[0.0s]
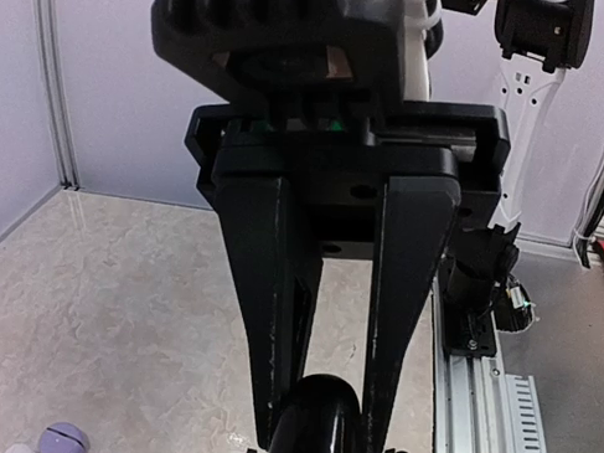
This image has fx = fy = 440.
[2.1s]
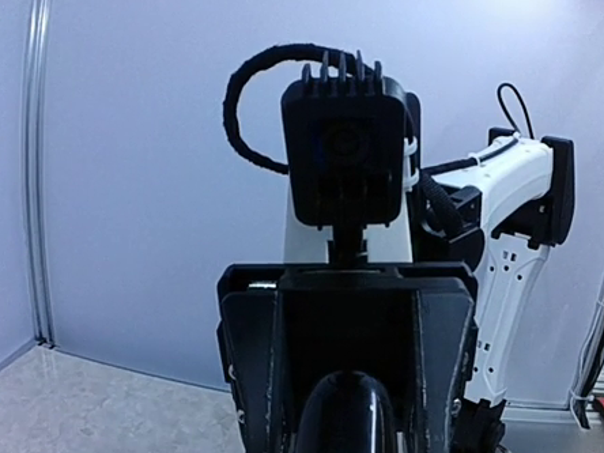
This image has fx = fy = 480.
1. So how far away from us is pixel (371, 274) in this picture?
It's 6.8 in away.
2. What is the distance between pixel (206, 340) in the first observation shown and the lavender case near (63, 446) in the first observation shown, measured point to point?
Best guess: 8.3 in.
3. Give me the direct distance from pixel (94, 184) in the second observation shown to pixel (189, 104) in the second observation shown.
That's roughly 9.0 in.
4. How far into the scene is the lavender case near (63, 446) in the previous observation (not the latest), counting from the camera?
13.4 in from the camera.
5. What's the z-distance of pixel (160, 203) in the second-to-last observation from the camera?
It's roughly 30.0 in from the lens.
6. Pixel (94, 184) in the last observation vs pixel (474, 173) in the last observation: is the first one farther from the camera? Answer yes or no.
Yes
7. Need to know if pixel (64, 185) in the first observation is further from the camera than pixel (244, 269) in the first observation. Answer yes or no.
Yes
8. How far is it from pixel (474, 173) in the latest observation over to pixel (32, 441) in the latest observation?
It's about 25.5 in.
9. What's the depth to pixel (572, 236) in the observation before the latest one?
27.6 in or so.
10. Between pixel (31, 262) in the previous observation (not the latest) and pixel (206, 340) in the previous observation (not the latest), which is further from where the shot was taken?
Pixel (31, 262) in the previous observation (not the latest), I'd say.
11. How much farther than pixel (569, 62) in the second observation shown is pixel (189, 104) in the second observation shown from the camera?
Pixel (189, 104) in the second observation shown sits 4.6 in further back.
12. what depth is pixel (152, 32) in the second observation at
28.2 in or so.
